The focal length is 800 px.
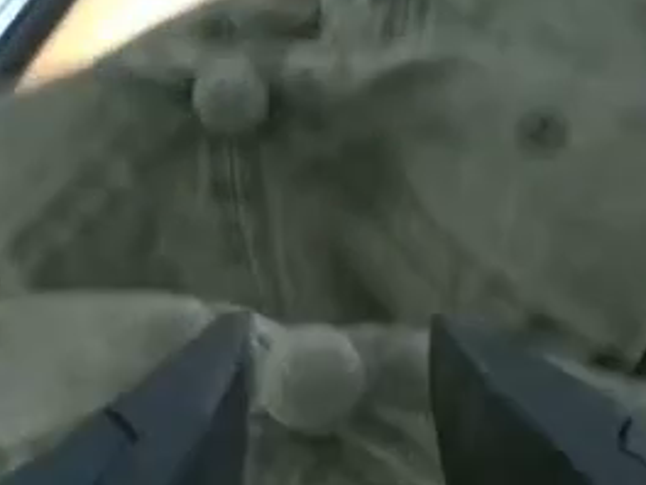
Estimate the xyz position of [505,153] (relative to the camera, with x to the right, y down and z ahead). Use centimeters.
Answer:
(3.8, -1.9, 16.8)

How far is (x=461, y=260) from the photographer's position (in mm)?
166

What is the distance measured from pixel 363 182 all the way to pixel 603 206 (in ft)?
0.16

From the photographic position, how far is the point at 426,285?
0.17m

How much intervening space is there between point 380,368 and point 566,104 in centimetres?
7.6

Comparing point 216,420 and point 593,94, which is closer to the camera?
point 216,420

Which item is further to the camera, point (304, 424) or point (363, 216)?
point (363, 216)

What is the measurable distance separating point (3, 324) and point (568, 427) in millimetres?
109

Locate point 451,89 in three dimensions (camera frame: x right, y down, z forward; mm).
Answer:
(27, -33, 170)

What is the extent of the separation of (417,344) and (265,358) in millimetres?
25

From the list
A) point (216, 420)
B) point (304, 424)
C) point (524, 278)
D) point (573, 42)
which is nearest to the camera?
point (216, 420)

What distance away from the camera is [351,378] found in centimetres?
12.4

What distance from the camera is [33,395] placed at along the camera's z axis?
138 mm

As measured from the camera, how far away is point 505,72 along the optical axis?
0.17 meters

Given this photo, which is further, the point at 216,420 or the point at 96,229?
the point at 96,229

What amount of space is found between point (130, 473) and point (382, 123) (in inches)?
4.77

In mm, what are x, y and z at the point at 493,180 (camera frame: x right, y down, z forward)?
(35, -13, 167)

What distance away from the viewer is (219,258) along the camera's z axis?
6.73 inches

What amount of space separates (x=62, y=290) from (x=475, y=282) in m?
0.09

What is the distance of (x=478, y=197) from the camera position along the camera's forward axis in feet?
0.55

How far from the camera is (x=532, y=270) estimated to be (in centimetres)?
16.4

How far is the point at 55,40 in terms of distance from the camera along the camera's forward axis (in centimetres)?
53.4

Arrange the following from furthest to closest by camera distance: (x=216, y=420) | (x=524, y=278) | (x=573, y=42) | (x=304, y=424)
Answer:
(x=573, y=42), (x=524, y=278), (x=304, y=424), (x=216, y=420)
